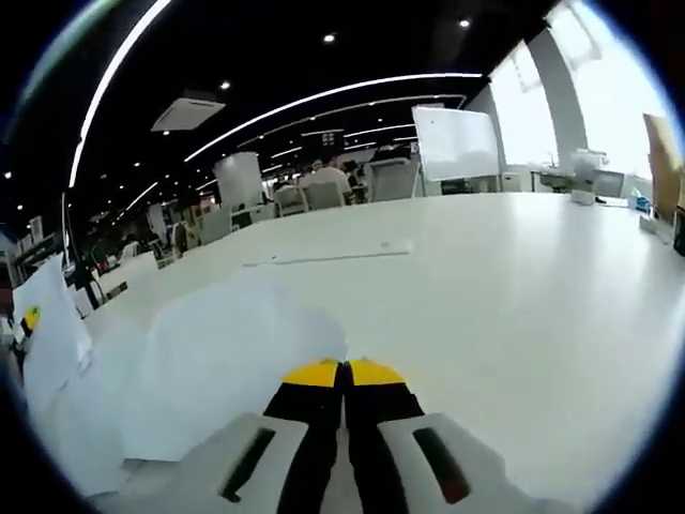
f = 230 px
Prompt: Give me the direct distance from point x=183, y=118 to the flat strip @ x=326, y=255. Give it in m. Round it. Leave out the unit.
Response: 3.6

Prompt: I want to know how far point x=346, y=190 is from the camera. Give it in m. Round it. Leave out the unit.
Response: 2.2

Prompt: Where along the depth axis is point x=191, y=410, counting from the camera in m? Round it. Leave out the unit.
Response: 0.1

Prompt: Determine the distance from point x=322, y=138 to point x=226, y=101. Give it in m. Round it. Leave out the unit.
Response: 1.7

Prompt: So is the flat strip @ x=326, y=255 further from the camera than 0.2 m, would you say? (yes/no)
Response: Yes

